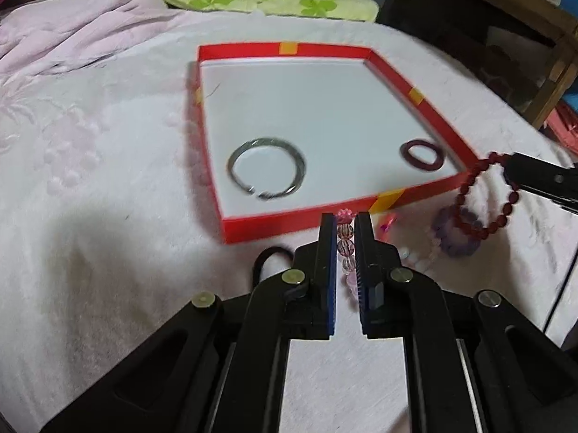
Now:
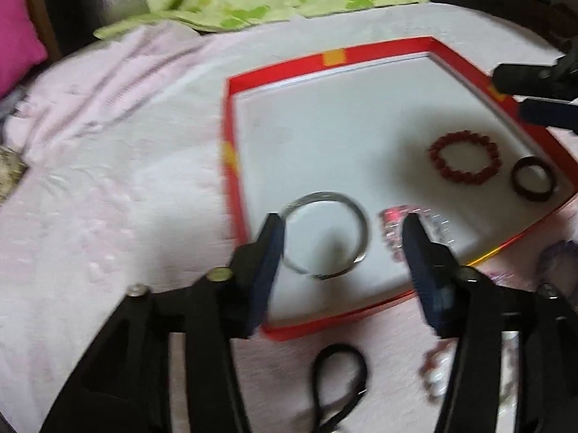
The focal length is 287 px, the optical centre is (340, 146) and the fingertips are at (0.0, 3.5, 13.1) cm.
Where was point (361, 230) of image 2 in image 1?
[297, 169]
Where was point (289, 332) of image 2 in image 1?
[234, 225]
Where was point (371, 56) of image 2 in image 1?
[318, 54]
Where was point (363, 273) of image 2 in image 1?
[297, 197]
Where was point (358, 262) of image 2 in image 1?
[294, 189]
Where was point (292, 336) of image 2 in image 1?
[237, 229]
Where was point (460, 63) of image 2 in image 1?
[390, 73]
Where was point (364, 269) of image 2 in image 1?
[298, 194]
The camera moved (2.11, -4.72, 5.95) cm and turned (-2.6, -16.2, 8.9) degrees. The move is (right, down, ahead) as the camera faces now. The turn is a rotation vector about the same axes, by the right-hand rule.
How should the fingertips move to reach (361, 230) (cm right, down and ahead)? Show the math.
Match in image 1: (297, 169)
Lens distortion: small
Corrected for the turn = (297, 169) rotated by (2.6, 16.2, -8.9) degrees = (381, 156)
Disparity in y = 156 - 230 = -74 px
Pixels from centre = 156 - 146 = 10 px
Depth = (focal length * move down - pixels from centre * move ahead) / disparity = (287 * (-4.72) - 10 * 5.95) / (-74) = (-1354.64 - 59.5) / (-74) = -1414.14 / (-74) = 19.1 cm
Right of the camera: about 1.4 cm
Down from the camera: about 5.8 cm
Offset = (right, down, depth) - fingertips = (1.4, 5.8, 19.1) - (0.0, 3.5, 13.1) = (1.4, 2.3, 6.0) cm
Would closing now pinch that exact spot? no
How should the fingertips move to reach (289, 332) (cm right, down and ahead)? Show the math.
Match in image 1: (234, 225)
Lens distortion: too large to triangulate
Depth: about 12.4 cm
Right of the camera: about -2.6 cm
Down from the camera: about 9.6 cm
Offset = (right, down, depth) - fingertips = (-2.6, 9.6, 12.4) - (0.0, 3.5, 13.1) = (-2.6, 6.1, -0.7) cm
Would closing now pinch that exact spot? no
